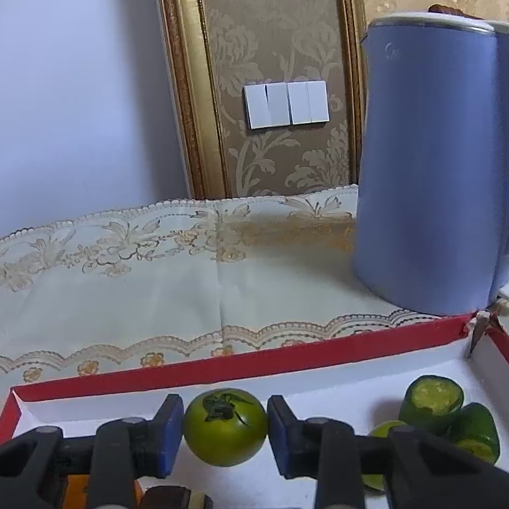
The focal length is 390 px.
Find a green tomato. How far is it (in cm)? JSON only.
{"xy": [225, 434], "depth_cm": 13.5}
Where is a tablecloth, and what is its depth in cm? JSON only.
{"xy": [133, 302], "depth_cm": 35.3}
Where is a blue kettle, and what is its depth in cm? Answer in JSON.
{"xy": [438, 176], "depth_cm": 23.2}
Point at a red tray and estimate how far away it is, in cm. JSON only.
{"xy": [343, 350], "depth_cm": 22.8}
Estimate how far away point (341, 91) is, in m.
0.703
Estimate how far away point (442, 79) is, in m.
0.197
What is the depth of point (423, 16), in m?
0.183
